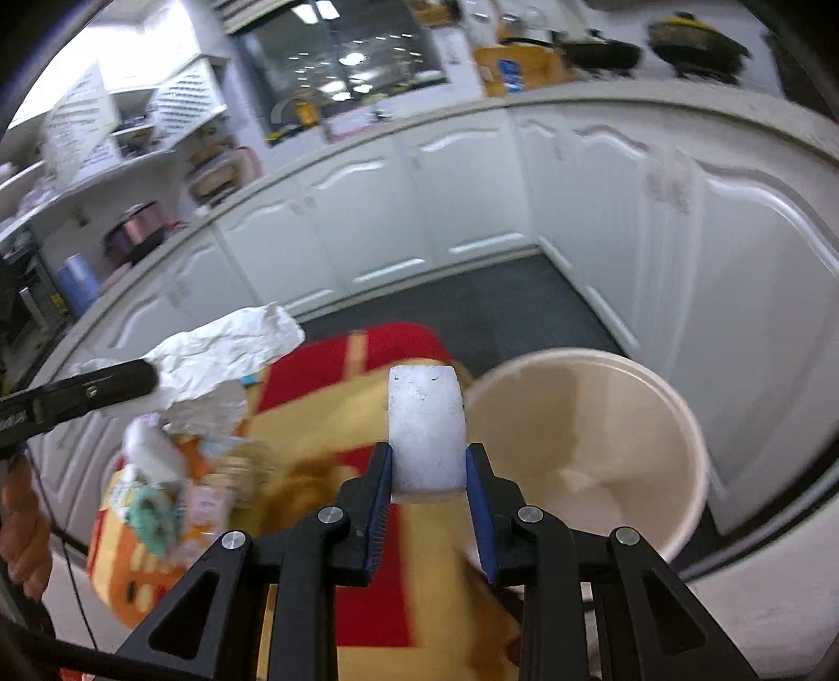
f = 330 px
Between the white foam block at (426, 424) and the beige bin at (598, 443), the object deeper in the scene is the beige bin.
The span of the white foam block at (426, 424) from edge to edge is 1.2 inches.
